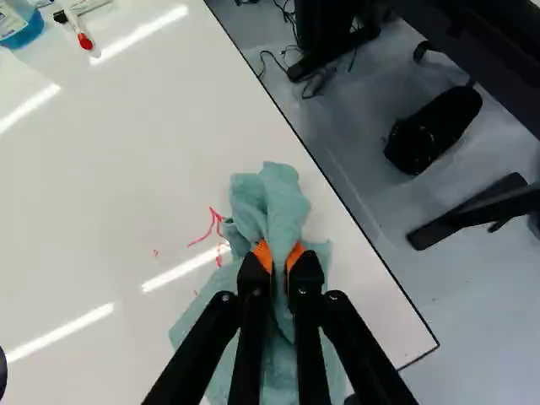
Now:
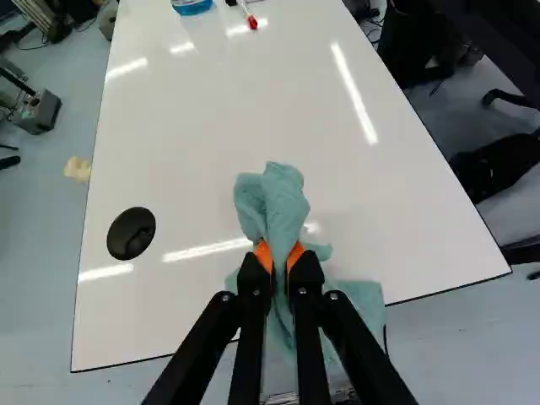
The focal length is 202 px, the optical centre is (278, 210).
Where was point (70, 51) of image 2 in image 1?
out of view
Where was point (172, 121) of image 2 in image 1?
[0, 210]
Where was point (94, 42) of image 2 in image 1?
out of view
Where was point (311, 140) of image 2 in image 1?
[168, 201]
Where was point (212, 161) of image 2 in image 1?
[47, 261]
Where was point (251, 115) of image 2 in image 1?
[89, 179]
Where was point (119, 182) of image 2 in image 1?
out of view
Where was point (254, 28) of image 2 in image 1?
[89, 48]
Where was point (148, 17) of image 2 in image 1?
out of view
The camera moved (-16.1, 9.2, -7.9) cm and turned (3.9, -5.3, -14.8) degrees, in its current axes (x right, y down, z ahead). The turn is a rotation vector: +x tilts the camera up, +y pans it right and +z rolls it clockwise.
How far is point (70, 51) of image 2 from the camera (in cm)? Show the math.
Same point in image 1: out of view, so can't triangulate
Estimated depth ≈ 206.7 cm
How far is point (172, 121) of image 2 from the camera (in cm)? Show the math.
Same point in image 1: (0, 210)
Lens distortion: too large to triangulate
Estimated depth ≈ 39.1 cm
